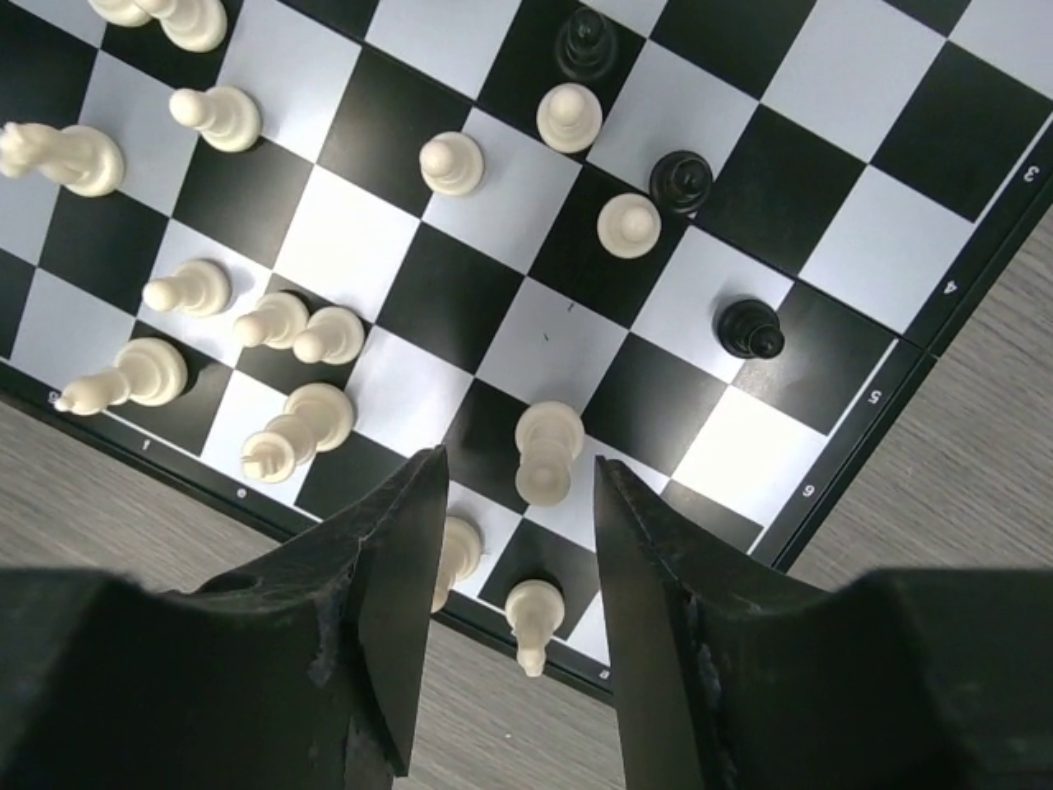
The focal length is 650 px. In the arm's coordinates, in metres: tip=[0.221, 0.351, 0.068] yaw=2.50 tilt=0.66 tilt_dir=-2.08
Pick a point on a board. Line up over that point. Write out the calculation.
Board: pixel (543, 338)
Spot straight below the gripper: (517, 469)
Gap right in the picture ≈ 0.003 m
Gap up in the picture ≈ 0.027 m
Picture right, in the arm's axes = (cos(yaw), sin(yaw)) = (cos(2.50), sin(2.50)) = (-0.801, 0.598)
Picture up, in the arm's axes = (-sin(yaw), cos(yaw)) = (-0.598, -0.801)
Move = gap right × picture right + gap up × picture up = 0.003 × (-0.801, 0.598) + 0.027 × (-0.598, -0.801) = (-0.019, -0.020) m
Target = tip + move = (0.221, 0.351) + (-0.019, -0.020) = (0.202, 0.331) m
Length of the move = √((-0.019)² + (-0.020)²) = 0.028 m
Lined up to begin with (within 0.02 m)? 0.028 ≥ 0.02, so no
